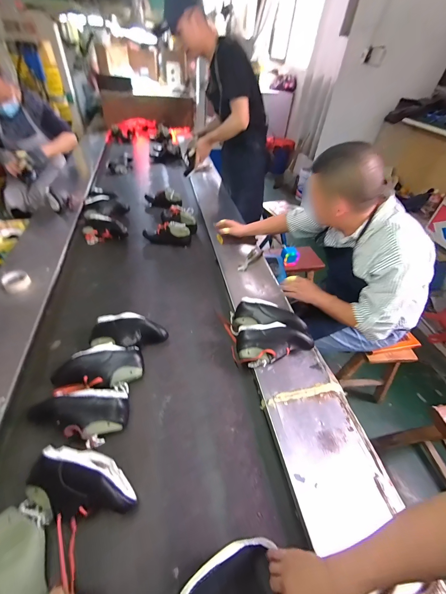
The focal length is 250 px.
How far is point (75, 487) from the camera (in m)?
0.523
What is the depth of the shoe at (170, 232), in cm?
126.5
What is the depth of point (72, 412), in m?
0.615
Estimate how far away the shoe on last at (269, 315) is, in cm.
89.3
